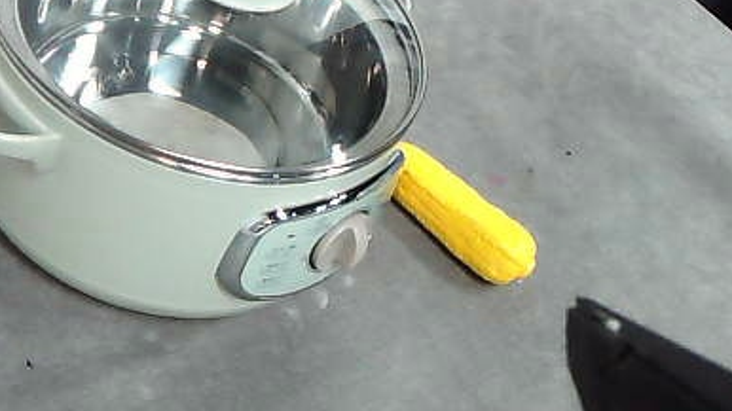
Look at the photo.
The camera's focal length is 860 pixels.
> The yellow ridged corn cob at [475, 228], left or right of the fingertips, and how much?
Roughly 127mm right for the yellow ridged corn cob at [475, 228].
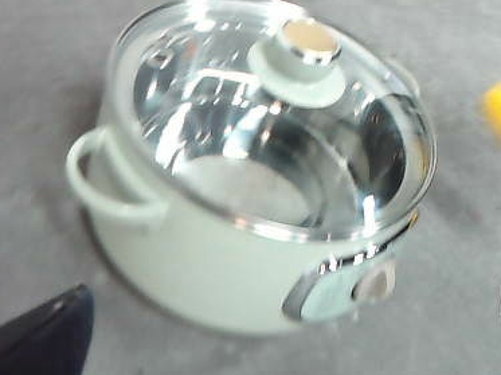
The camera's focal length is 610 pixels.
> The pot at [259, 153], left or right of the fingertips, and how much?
Roughly 36mm left for the pot at [259, 153].
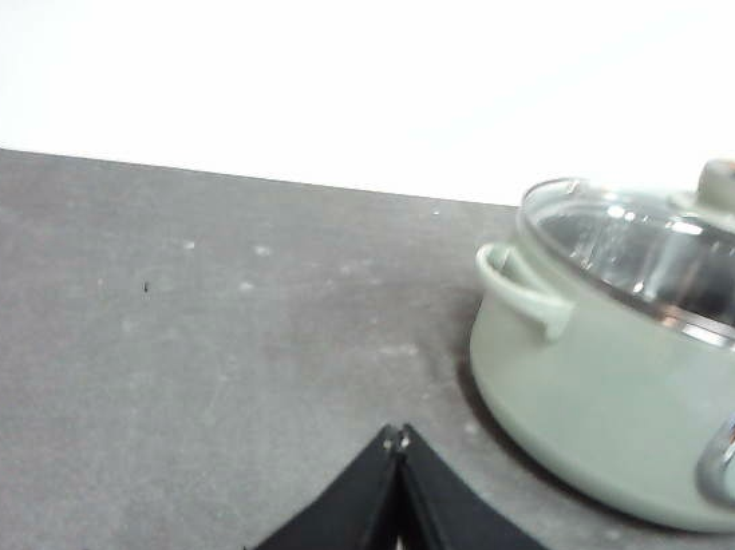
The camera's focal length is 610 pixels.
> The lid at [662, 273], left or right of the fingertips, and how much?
Roughly 202mm right for the lid at [662, 273].
